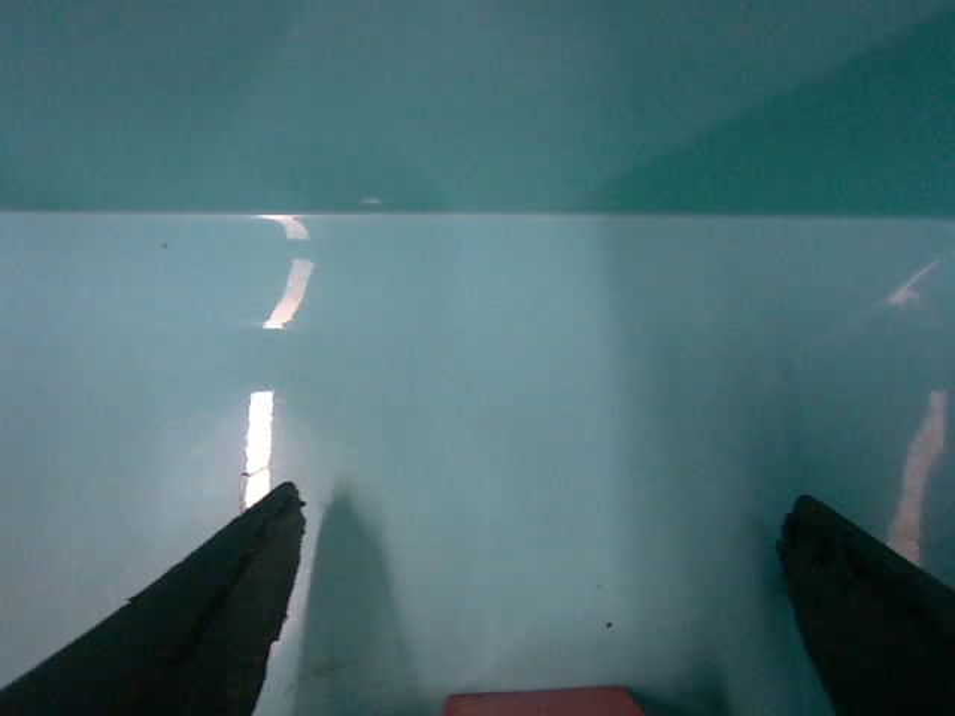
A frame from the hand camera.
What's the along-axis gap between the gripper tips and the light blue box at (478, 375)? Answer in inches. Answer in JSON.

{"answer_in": 0.9}

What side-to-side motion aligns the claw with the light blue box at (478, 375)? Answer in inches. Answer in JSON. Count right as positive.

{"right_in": -0.4}

